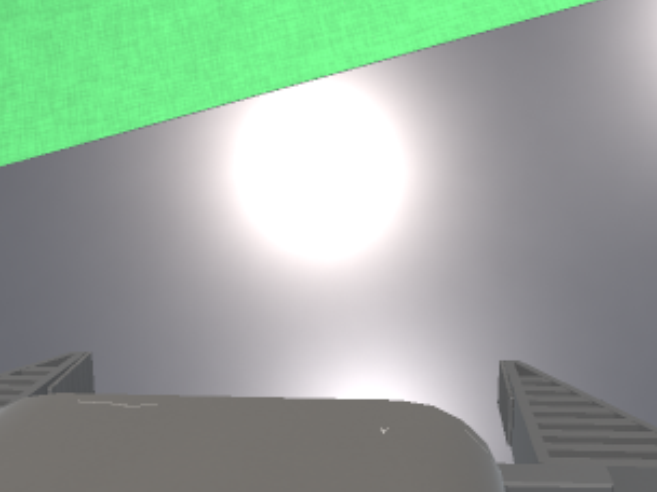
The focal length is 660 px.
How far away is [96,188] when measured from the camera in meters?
0.375

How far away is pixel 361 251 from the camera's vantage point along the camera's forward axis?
1.129 ft

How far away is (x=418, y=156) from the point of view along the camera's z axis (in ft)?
1.155

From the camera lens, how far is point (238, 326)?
34.4 cm
